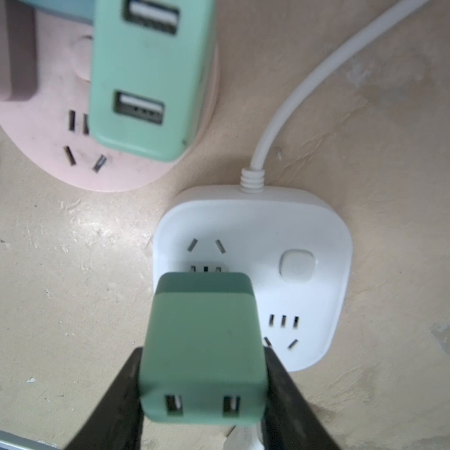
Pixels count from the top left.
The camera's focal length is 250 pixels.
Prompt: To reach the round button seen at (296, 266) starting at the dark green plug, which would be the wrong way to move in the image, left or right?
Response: Left.

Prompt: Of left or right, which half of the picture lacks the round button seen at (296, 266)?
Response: Left.

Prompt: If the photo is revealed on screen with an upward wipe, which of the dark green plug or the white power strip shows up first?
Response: The dark green plug.

